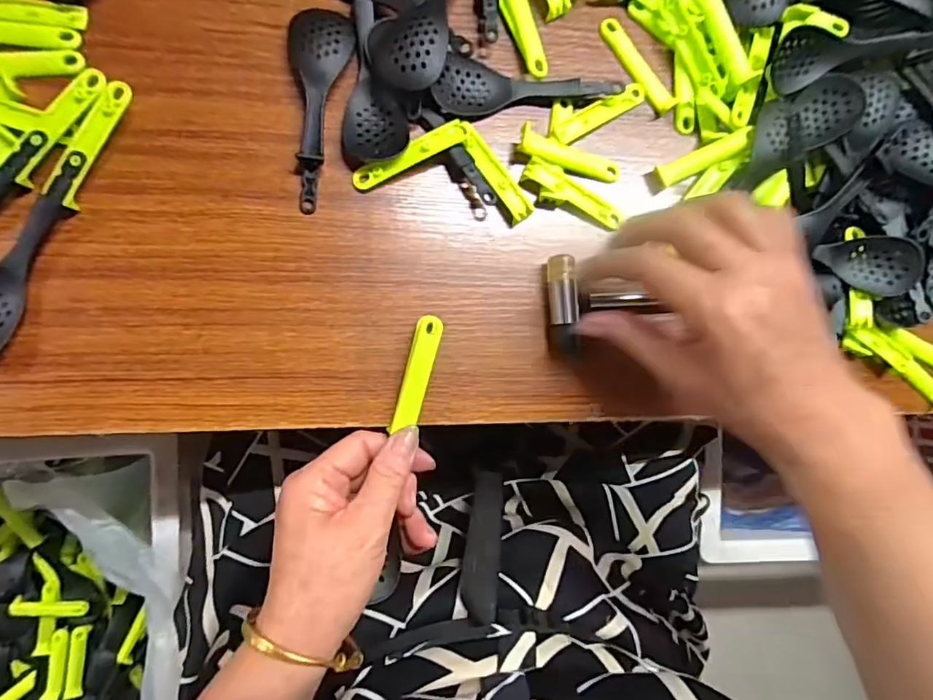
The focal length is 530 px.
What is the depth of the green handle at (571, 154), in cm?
35.4
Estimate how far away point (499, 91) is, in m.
0.344
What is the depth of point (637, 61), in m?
0.362
